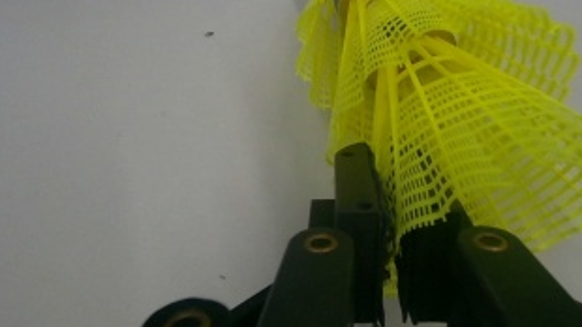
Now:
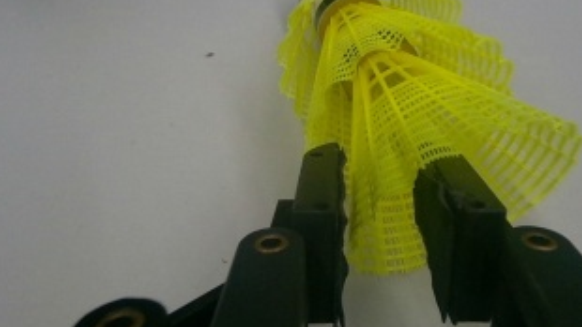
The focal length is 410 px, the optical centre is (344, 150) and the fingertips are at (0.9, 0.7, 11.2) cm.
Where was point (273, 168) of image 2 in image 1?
[288, 165]
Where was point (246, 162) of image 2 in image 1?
[257, 158]
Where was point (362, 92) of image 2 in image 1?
[388, 85]
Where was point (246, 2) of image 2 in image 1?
out of view
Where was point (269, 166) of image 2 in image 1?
[283, 163]
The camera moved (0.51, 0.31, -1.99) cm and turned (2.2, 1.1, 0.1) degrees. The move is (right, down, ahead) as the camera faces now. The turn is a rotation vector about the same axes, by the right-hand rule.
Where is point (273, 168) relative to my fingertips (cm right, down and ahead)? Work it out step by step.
Match in image 1: (288, 165)
Lens distortion: small
Without the rotation = (288, 165) rotated by (-2.2, -1.1, -0.1) degrees = (280, 181)
Disparity in y = 181 - 168 = 13 px
Pixels from centre = 181 - 150 = 31 px
Depth = (focal length × move down - pixels from centre × move ahead) / disparity = (410 × 0.31 - 31 × (-1.99)) / 13 = (127.1 - (-61.69)) / 13 = 188.79 / 13 = 14.5 cm
Right of the camera = (x - centre x) × depth / focal length = (273 - 344) × 14.5 / 410 = -2.5 cm
Down from the camera = (y - centre y) × depth / focal length = (168 - 150) × 14.5 / 410 = 0.6 cm
From the fingertips = (right, down, depth) - fingertips = (-2.5, 0.6, 14.5) - (0.9, 0.7, 11.2) = (-3.4, -0.1, 3.3) cm
Between the fingers? no
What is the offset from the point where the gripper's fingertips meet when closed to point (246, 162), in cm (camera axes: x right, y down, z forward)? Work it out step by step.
Match in image 1: (257, 158)
Lens distortion: small
Without the rotation = (257, 158) rotated by (-2.2, -1.1, -0.1) degrees = (249, 174)
Disparity in y = 174 - 162 = 12 px
Pixels from centre = 174 - 150 = 24 px
Depth = (focal length × move down - pixels from centre × move ahead) / disparity = (410 × 0.31 - 24 × (-1.99)) / 12 = (127.1 - (-47.76)) / 12 = 174.86 / 12 = 14.6 cm
Right of the camera = (x - centre x) × depth / focal length = (246 - 344) × 14.6 / 410 = -3.5 cm
Down from the camera = (y - centre y) × depth / focal length = (162 - 150) × 14.6 / 410 = 0.4 cm
From the fingertips = (right, down, depth) - fingertips = (-3.5, 0.4, 14.6) - (0.9, 0.7, 11.2) = (-4.4, -0.3, 3.4) cm
Between the fingers? no
